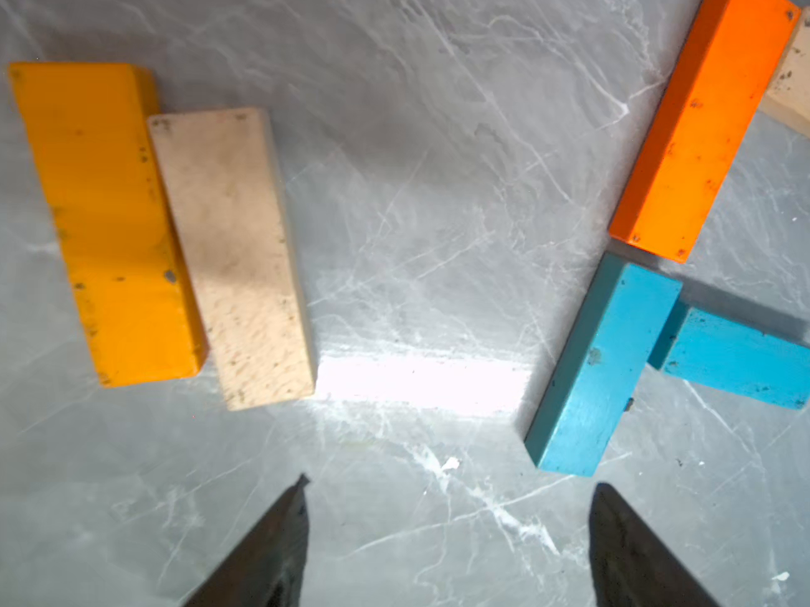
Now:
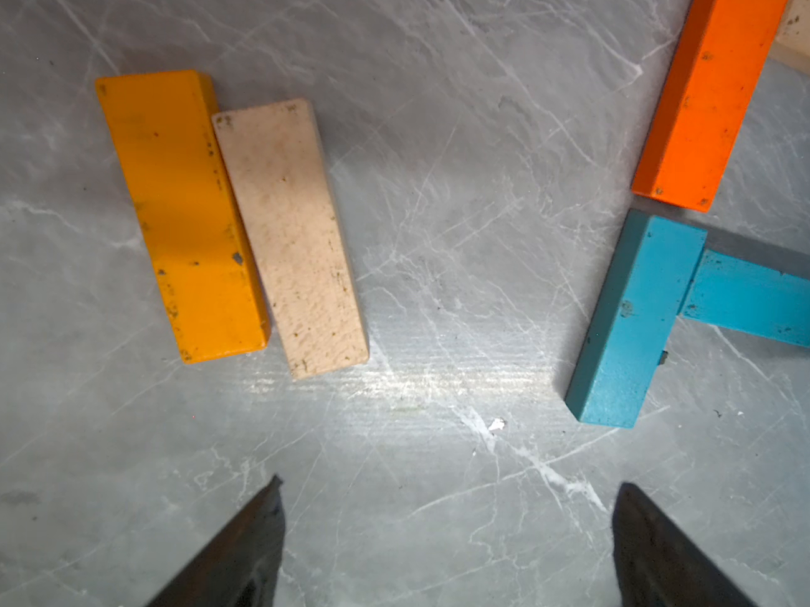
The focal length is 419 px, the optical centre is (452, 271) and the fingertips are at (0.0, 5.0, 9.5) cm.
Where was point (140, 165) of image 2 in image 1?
[59, 165]
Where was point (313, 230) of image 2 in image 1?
[258, 252]
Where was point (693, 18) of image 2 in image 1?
[684, 61]
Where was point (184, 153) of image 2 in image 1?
[112, 156]
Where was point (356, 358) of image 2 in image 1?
[299, 392]
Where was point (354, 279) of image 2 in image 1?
[304, 306]
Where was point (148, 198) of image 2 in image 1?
[67, 203]
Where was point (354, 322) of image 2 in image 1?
[299, 354]
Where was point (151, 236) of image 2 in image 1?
[69, 245]
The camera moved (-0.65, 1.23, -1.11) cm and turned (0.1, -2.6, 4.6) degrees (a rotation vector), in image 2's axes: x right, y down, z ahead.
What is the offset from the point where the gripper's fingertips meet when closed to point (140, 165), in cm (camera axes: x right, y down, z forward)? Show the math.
Match in image 1: (59, 165)
Lens distortion: small
Corrected for the turn = (59, 165) rotated by (-0.1, 2.6, -4.6) degrees = (87, 200)
Parallax in x = 87 − 140 = -53 px
Pixels from centre = 87 − 452 = -365 px
Depth = (focal length × move right − pixels from centre × move ahead) / parallax = (419 × (-0.65) − (-365) × (-1.11)) / (-53) = (-272.35 − 405.15) / (-53) = -677.5 / (-53) = 12.8 cm
Right of the camera ≈ -9.5 cm
Down from the camera ≈ -3.0 cm
From the fingertips = (right, down, depth) − fingertips = (-9.5, -3.0, 12.8) − (0.0, 5.0, 9.5) = (-9.5, -8.0, 3.3) cm
If I closed now, would that point be between the fingertips? no
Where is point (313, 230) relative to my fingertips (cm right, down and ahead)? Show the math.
Match in image 1: (258, 252)
Lens distortion: small
Corrected for the turn = (258, 252) rotated by (-0.1, 2.6, -4.6) degrees = (280, 268)
Parallax in y = 268 − 230 = 38 px
Pixels from centre = 268 − 271 = -3 px
Depth = (focal length × move down − pixels from centre × move ahead) / parallax = (419 × 1.23 − (-3) × (-1.11)) / 38 = (515.37 − 3.33) / 38 = 512.04 / 38 = 13.5 cm
Right of the camera = (x − centre x) × depth / focal length = (313 − 452) × 13.5 / 419 = -4.5 cm
Down from the camera = (y − centre y) × depth / focal length = (230 − 271) × 13.5 / 419 = -1.3 cm
From the fingertips = (right, down, depth) − fingertips = (-4.5, -1.3, 13.5) − (0.0, 5.0, 9.5) = (-4.5, -6.3, 4.0) cm
If I closed now, would that point be between the fingertips? no
